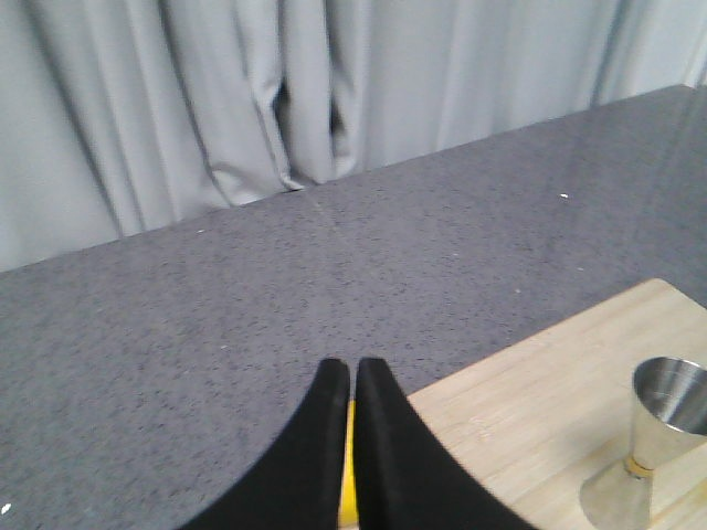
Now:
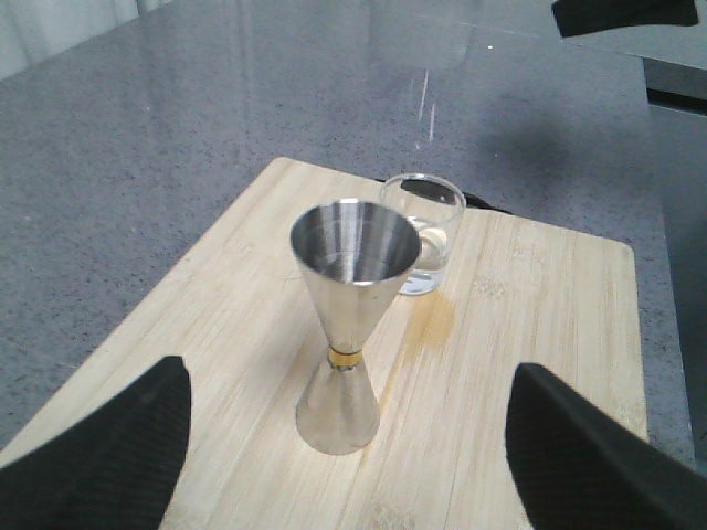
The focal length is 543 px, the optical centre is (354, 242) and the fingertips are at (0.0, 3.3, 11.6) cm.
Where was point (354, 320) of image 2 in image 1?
[657, 446]
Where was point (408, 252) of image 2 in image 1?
out of view
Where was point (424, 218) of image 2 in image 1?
out of view
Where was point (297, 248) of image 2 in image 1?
[633, 378]
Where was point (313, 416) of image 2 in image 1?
[594, 494]
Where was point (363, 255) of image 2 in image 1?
[686, 405]
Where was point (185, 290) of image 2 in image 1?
[538, 355]
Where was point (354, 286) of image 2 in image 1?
[665, 425]
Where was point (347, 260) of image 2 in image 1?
[671, 402]
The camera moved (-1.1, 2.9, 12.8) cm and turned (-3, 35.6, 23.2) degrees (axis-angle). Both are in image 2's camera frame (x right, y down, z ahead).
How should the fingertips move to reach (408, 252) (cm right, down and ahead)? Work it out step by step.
Same point in image 1: out of view, so can't triangulate
Depth: about 19.7 cm
Right of the camera = (x - centre x) * depth / focal length = (408 - 354) * 19.7 / 543 = 2.0 cm
Down from the camera = (y - centre y) * depth / focal length = (252 - 242) * 19.7 / 543 = 0.4 cm
Offset = (right, down, depth) - fingertips = (2.0, 0.4, 19.7) - (0.0, 3.3, 11.6) = (2.0, -2.9, 8.1) cm
Is that point where the fingertips would close? no
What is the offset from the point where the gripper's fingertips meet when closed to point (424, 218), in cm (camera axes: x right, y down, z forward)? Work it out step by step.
Same point in image 1: out of view, so can't triangulate
Depth: about 32.3 cm
Right of the camera = (x - centre x) * depth / focal length = (424 - 354) * 32.3 / 543 = 4.2 cm
Down from the camera = (y - centre y) * depth / focal length = (218 - 242) * 32.3 / 543 = -1.4 cm
Offset = (right, down, depth) - fingertips = (4.2, -1.4, 32.3) - (0.0, 3.3, 11.6) = (4.2, -4.7, 20.7) cm
Is that point where the fingertips would close? no
